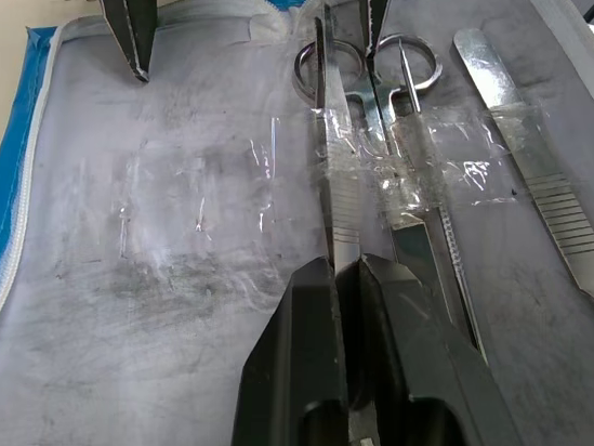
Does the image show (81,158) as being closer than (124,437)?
No

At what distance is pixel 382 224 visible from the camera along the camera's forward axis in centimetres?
10.7

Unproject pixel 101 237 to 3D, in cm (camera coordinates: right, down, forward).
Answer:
(-5.2, 0.4, 11.4)

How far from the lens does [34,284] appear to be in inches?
4.33

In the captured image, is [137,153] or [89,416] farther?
[137,153]

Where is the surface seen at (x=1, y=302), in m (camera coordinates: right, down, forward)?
(-0.074, 0.020, 0.106)

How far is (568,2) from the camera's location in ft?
0.439

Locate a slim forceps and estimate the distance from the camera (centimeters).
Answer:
[329, 162], 11.5 centimeters

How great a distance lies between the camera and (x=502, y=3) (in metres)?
0.142

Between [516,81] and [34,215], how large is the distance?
5.75 inches

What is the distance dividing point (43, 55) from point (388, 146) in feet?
0.420

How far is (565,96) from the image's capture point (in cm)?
12.5

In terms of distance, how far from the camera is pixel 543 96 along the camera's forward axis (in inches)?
4.87

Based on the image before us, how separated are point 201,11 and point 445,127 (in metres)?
0.099

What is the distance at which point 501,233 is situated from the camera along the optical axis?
104 millimetres

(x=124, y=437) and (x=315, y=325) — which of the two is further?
(x=124, y=437)

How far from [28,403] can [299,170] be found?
0.086 m

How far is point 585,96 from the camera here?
0.125 metres
